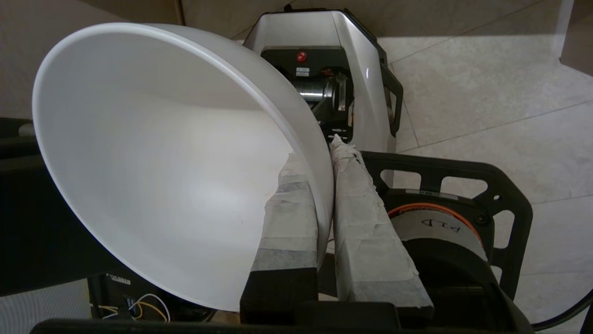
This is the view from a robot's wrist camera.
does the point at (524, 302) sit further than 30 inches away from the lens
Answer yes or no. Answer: Yes
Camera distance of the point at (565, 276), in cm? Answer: 118.3 centimetres
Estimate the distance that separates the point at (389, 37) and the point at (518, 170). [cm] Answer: 66.4 centimetres
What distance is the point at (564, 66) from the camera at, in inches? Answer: 34.7 inches
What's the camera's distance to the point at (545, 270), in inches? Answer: 47.3 inches
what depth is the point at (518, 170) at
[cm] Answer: 105.8 centimetres
